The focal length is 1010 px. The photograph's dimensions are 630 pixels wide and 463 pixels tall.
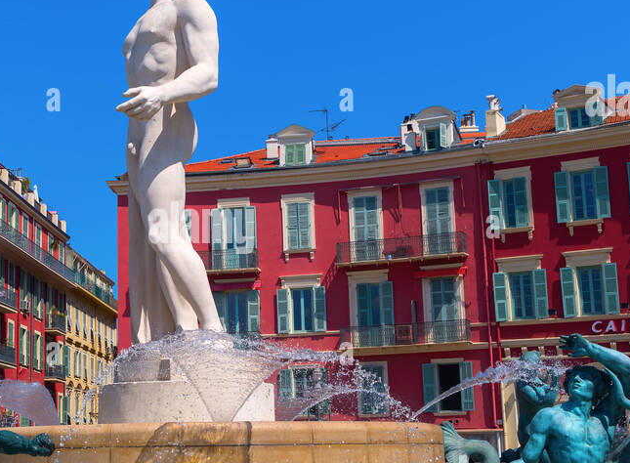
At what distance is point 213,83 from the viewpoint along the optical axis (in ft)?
30.3

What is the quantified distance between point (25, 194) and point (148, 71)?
5147 cm

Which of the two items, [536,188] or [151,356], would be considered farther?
[536,188]

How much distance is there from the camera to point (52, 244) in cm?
6359

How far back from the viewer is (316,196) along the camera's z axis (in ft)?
129

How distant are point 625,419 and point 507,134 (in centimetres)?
3370

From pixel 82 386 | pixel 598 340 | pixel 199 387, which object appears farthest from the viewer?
pixel 82 386

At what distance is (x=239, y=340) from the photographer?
27.8 ft

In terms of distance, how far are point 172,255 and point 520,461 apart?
3.41 meters

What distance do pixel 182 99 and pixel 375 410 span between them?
25170 millimetres

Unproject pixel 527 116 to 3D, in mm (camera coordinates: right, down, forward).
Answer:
(8412, -4554, 41748)

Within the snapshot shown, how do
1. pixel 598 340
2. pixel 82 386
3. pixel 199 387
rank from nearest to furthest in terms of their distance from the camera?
pixel 199 387 → pixel 598 340 → pixel 82 386

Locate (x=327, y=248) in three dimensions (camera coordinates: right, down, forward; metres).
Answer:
(0.46, 0.66, 38.93)

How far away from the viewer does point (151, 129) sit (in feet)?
30.6

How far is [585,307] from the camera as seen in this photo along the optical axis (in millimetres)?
35939

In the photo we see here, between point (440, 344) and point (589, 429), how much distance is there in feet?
99.3

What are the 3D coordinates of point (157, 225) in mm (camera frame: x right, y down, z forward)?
(-1426, -60, 9087)

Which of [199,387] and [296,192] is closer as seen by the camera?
[199,387]

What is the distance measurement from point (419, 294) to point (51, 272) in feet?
92.8

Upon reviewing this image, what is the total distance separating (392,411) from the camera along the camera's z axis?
32.3 m

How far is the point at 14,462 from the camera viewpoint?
7047mm

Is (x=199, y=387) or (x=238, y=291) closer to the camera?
(x=199, y=387)

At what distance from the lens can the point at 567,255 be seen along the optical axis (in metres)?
36.4
